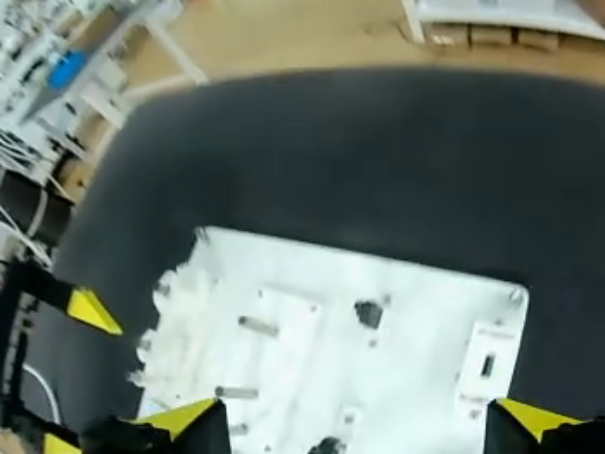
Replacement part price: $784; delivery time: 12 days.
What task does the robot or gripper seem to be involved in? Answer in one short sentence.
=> It seems to be working on a white board fitted with parts, perhaps for an assembly or insertion task.
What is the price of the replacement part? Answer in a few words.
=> $784
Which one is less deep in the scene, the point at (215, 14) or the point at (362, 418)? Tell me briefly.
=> the point at (362, 418)
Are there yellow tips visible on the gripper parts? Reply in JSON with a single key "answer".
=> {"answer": "yes"}
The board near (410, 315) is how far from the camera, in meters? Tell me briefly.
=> Maybe 0.226 m.
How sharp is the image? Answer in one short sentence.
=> The image is rather blurry, with fine details smeared.
